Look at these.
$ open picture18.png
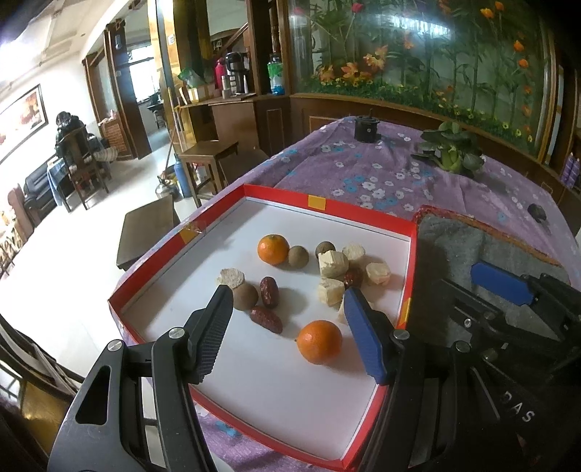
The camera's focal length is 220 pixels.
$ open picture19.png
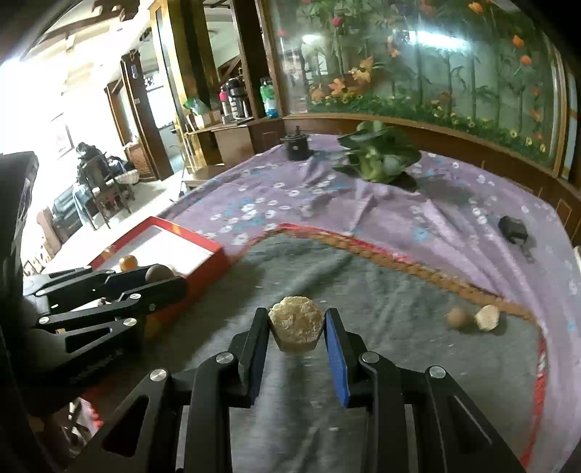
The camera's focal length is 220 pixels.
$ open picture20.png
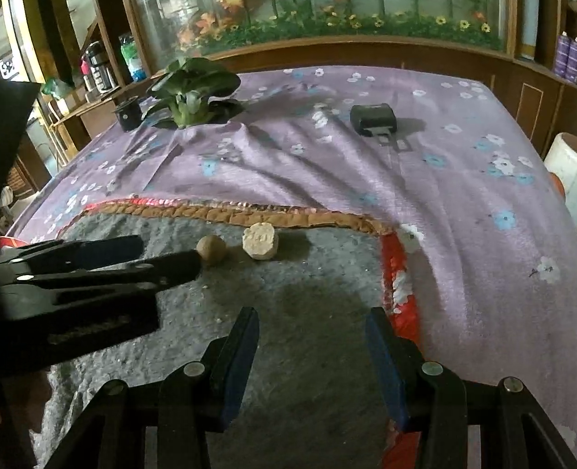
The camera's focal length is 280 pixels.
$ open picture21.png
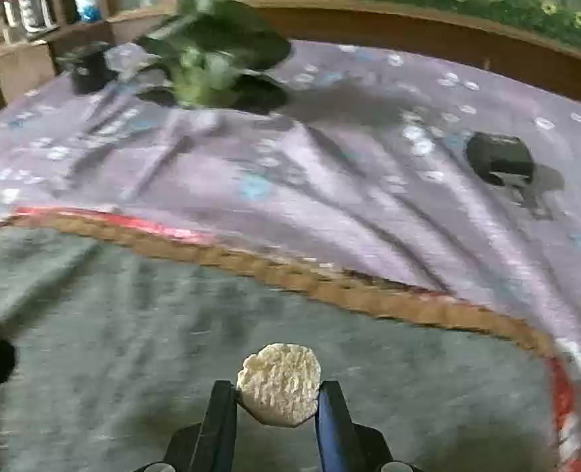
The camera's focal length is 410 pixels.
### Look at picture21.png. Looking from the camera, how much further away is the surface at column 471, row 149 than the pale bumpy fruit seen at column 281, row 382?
Approximately 194 millimeters.

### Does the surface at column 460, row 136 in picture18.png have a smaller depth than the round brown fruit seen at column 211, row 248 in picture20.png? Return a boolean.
False

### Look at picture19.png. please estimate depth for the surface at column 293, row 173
Approximately 465 millimeters.

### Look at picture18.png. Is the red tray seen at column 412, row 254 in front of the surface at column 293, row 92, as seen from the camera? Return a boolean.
True

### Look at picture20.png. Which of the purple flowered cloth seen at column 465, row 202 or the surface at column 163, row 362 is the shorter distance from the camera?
The surface at column 163, row 362.

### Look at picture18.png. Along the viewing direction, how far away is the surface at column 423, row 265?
Approximately 227 millimeters.

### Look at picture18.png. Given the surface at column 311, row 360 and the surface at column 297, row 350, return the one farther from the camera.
The surface at column 297, row 350.

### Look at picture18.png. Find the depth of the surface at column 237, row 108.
Approximately 1363 millimeters.

